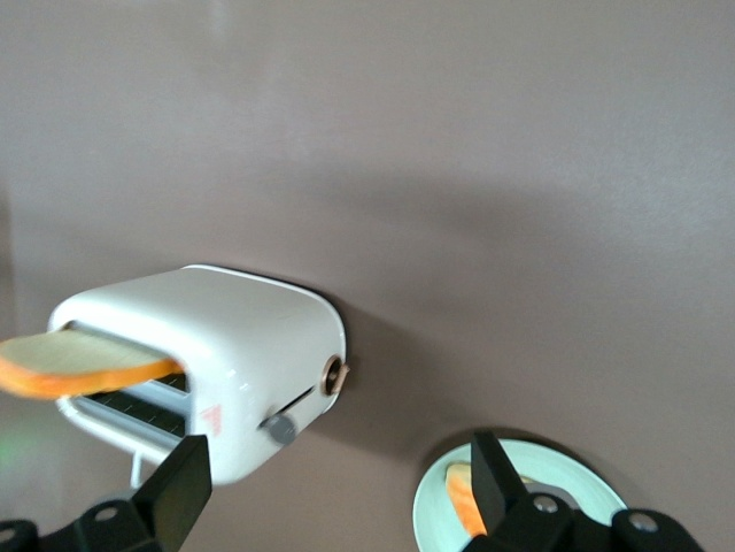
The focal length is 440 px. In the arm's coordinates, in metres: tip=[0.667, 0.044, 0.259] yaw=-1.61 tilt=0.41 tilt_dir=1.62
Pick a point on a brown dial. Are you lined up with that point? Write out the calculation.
Brown dial: pixel (333, 374)
Spot straight below the gripper: (480, 289)
Error right in the image ≈ -0.127 m
Error up in the image ≈ -0.079 m
Image right, in the arm's axes = (cos(yaw), sin(yaw)) = (cos(-1.61), sin(-1.61)) = (-0.039, -0.999)
Image up, in the arm's axes = (-sin(yaw), cos(yaw)) = (0.999, -0.039)
Move = error right × image right + error up × image up = -0.127 × (-0.039, -0.999) + (-0.079) × (0.999, -0.039) = (-0.074, 0.130) m
New position = tip + move = (0.667, 0.044) + (-0.074, 0.130) = (0.593, 0.174) m
Distance to move = √((-0.074)² + 0.130²) = 0.150 m
Lined up (within 0.02 m)? 0.150 ≥ 0.02, so no
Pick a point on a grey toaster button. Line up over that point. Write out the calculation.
Grey toaster button: pixel (277, 429)
Spot straight below the gripper: (480, 289)
Error right in the image ≈ -0.117 m
Error up in the image ≈ -0.082 m
Image right, in the arm's axes = (cos(yaw), sin(yaw)) = (cos(-1.61), sin(-1.61)) = (-0.039, -0.999)
Image up, in the arm's axes = (-sin(yaw), cos(yaw)) = (0.999, -0.039)
Move = error right × image right + error up × image up = -0.117 × (-0.039, -0.999) + (-0.082) × (0.999, -0.039) = (-0.077, 0.120) m
New position = tip + move = (0.667, 0.044) + (-0.077, 0.120) = (0.590, 0.164) m
Distance to move = √((-0.077)² + 0.120²) = 0.143 m
Lined up already (within 0.02 m)? 0.143 ≥ 0.02, so no
